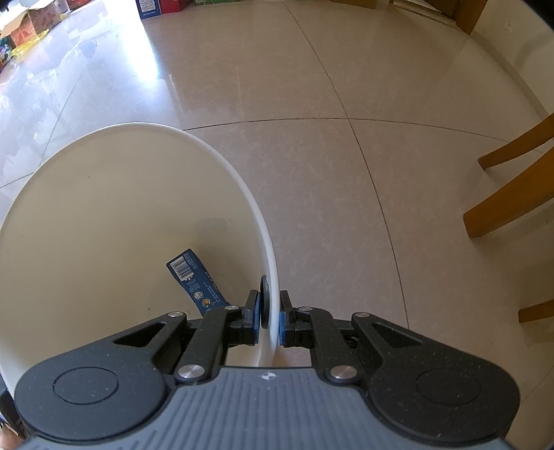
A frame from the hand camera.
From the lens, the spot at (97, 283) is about 21.2 centimeters away.
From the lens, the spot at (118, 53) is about 59.5 centimeters away.
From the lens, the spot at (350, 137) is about 50.8 centimeters away.
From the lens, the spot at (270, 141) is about 48.8 centimeters away.
